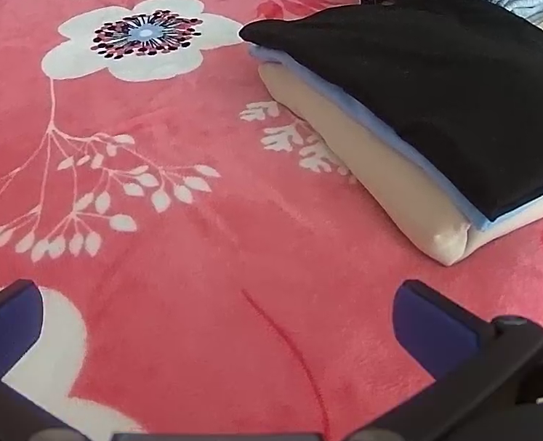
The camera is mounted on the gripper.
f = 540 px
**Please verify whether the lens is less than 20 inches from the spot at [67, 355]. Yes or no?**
Yes

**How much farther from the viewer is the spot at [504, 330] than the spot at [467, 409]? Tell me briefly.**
Approximately 0.9 inches.

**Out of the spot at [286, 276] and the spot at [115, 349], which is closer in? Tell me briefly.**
Looks like the spot at [115, 349].

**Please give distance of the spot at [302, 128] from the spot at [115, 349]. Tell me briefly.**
It comes to 9.3 inches.

